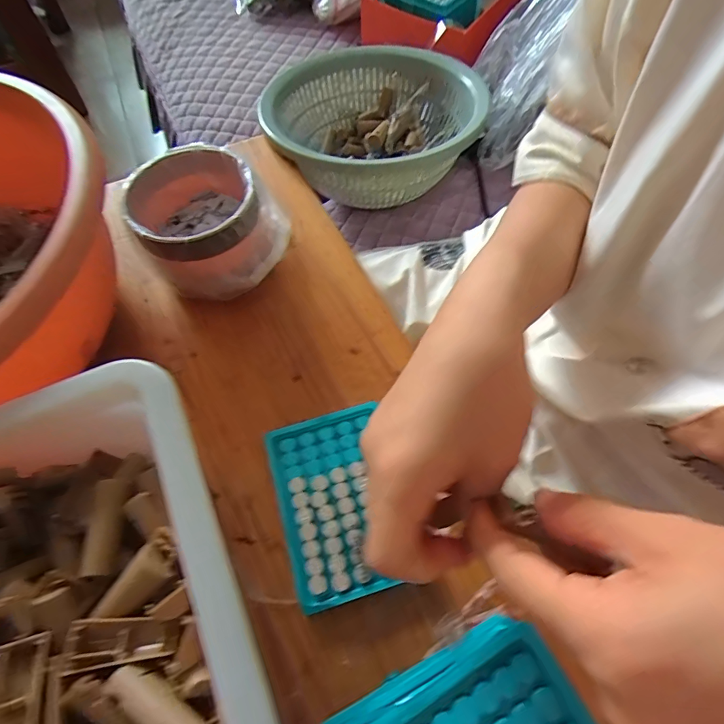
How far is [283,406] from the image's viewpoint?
0.37 meters

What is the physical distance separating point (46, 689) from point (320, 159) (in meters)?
0.47

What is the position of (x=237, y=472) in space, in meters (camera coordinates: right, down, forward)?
(-0.098, 0.087, 0.341)

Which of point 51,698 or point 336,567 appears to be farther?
point 336,567

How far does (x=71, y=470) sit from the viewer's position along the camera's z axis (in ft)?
0.87

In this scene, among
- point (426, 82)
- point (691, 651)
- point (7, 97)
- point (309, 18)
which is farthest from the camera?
point (309, 18)

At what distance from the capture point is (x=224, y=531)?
32.2 cm

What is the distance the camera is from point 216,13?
80.9cm

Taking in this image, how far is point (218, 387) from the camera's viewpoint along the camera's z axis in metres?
0.38

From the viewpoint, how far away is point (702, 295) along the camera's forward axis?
0.19 m

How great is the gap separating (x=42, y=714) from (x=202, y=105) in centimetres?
78.4

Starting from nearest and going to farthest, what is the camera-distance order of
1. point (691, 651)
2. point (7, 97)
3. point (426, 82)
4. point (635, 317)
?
1. point (691, 651)
2. point (635, 317)
3. point (7, 97)
4. point (426, 82)

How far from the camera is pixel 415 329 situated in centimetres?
41.1

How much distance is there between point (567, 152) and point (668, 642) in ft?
0.81

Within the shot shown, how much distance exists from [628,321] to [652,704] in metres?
0.19

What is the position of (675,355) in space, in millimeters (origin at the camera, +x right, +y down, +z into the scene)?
(170, -3, 233)

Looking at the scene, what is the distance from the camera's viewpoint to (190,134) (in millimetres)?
699

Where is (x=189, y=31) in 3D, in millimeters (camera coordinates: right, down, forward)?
(-316, -605, 787)

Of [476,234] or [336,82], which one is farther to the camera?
[336,82]

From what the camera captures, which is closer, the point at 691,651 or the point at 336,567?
the point at 691,651

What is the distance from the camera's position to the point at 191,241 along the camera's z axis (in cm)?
34.8

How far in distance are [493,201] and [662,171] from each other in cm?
41.3

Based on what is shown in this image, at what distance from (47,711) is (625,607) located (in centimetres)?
23.3
